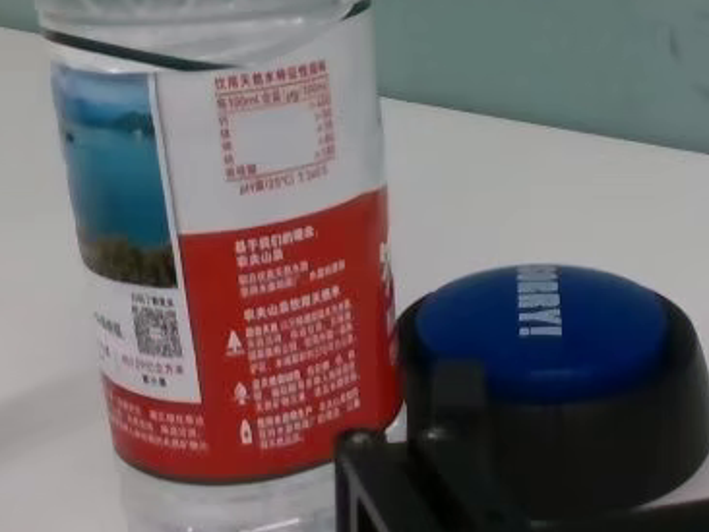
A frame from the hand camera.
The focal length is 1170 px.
Could you estimate how far the button at (551, 339) is from the camera? Answer in a sentence.
The image puts the button at (551, 339) at a depth of 28.5 cm.

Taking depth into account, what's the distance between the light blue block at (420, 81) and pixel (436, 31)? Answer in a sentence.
This photo doesn't show any light blue block.

If I'm looking through this camera, how far away is pixel (318, 353)? Answer in a sentence.
In camera coordinates, pixel (318, 353) has a depth of 23.2 cm.

Find a bottle. Give the pixel, then the depth in centimeters.
(225, 177), 21.4 cm

